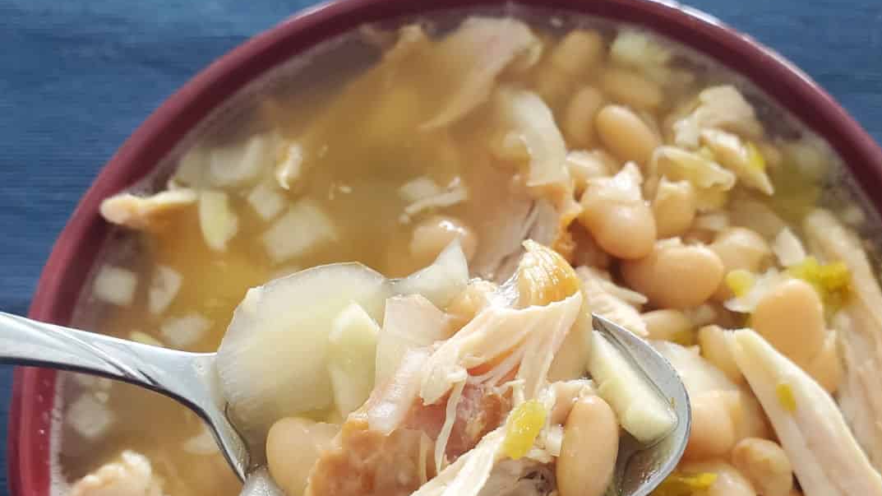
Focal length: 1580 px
<question>need width of the diced onion at <291, 342>
(in cm) Round it.</question>
<answer>2</answer>
<question>From the image, estimate how long the diced onion at <291, 342> really is. (in cm) Round it.</question>
<answer>3</answer>
